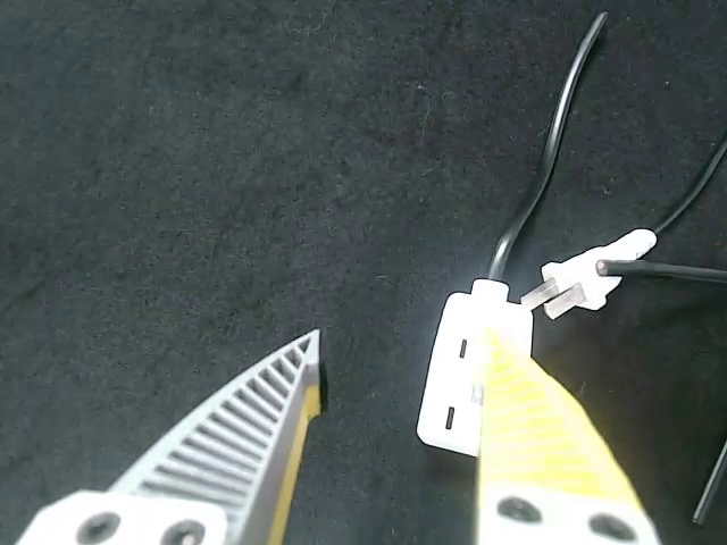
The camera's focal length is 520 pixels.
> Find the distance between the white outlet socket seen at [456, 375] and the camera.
approximately 15.7 centimeters
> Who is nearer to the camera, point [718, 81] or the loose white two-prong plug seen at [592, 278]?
the loose white two-prong plug seen at [592, 278]
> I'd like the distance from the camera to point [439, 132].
approximately 20.4 centimeters
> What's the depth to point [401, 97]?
approximately 21.0 centimeters
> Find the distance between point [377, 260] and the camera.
approximately 18.9 centimeters
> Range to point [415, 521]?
approximately 16.3 centimeters
